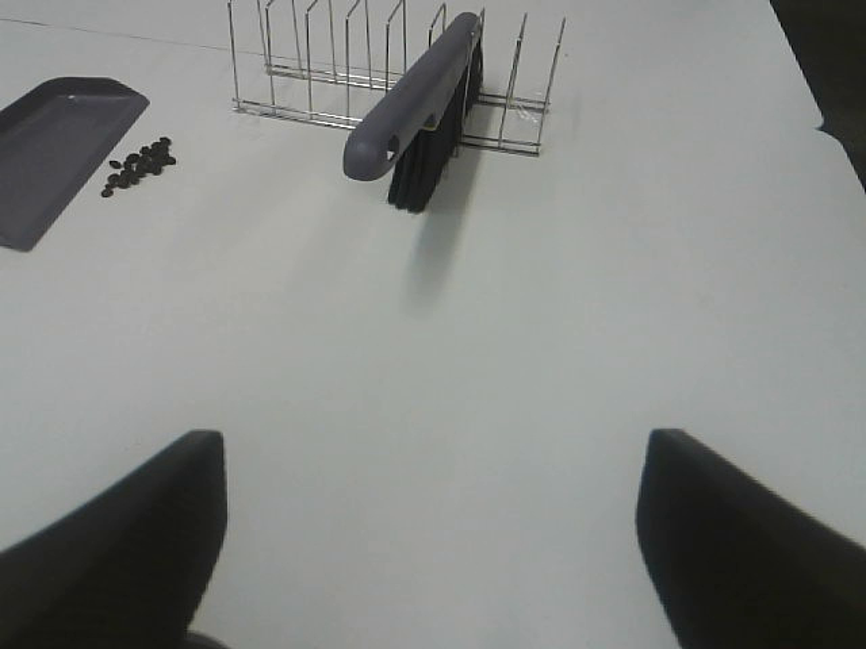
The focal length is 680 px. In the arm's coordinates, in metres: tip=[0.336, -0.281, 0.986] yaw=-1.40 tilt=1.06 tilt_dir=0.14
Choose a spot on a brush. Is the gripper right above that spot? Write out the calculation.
Brush: pixel (413, 103)
Going straight down, the gripper lands: below the picture
Gap right in the picture ≈ 0.001 m
Gap up in the picture ≈ 0.335 m
Picture right, in the arm's axes = (cos(yaw), sin(yaw)) = (cos(-1.40), sin(-1.40)) = (0.170, -0.985)
Picture up, in the arm's axes = (-sin(yaw), cos(yaw)) = (0.985, 0.170)
Move = gap right × picture right + gap up × picture up = 0.001 × (0.170, -0.985) + 0.335 × (0.985, 0.170) = (0.330, 0.056) m
Target = tip + move = (0.336, -0.281) + (0.330, 0.056) = (0.666, -0.225) m
Distance to move = √(0.330² + 0.056²) = 0.335 m
Lined up (within 0.02 m)? 0.335 ≥ 0.02, so no
